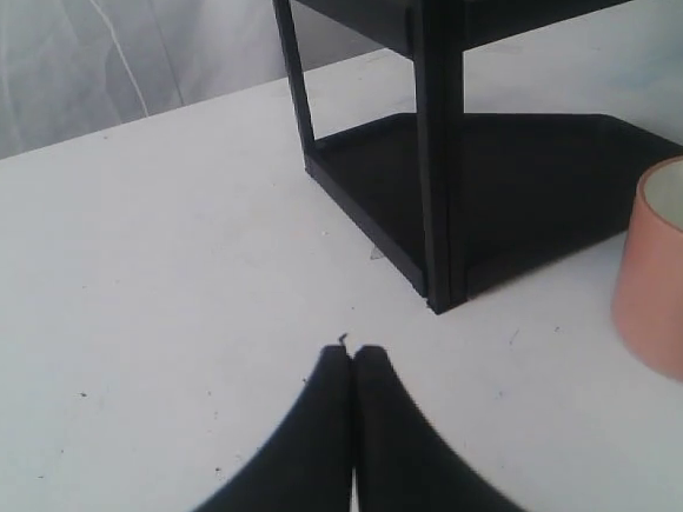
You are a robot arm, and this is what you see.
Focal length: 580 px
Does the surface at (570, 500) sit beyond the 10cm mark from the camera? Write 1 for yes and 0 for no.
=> 1
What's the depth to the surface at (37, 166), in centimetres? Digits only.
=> 60.5
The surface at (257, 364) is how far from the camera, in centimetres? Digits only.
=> 33.6
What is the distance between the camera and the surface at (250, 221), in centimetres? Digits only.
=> 46.1
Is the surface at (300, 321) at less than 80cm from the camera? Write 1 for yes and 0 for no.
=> 1
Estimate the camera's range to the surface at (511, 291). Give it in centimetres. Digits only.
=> 36.0
